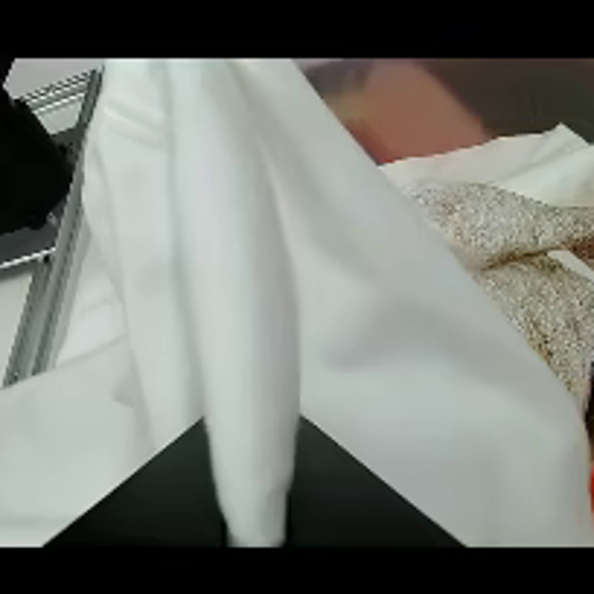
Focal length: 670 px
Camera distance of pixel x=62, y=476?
Approx. 40.9 centimetres.
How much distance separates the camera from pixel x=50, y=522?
Approx. 38.8 centimetres.
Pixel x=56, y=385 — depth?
Approx. 45.1 centimetres.
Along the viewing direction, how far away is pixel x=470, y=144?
Approx. 49.9 centimetres.
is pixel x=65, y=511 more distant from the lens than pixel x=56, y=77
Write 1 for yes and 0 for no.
0
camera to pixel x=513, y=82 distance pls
Approx. 52.0 centimetres.
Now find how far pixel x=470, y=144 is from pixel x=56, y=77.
Approx. 55.5 centimetres.
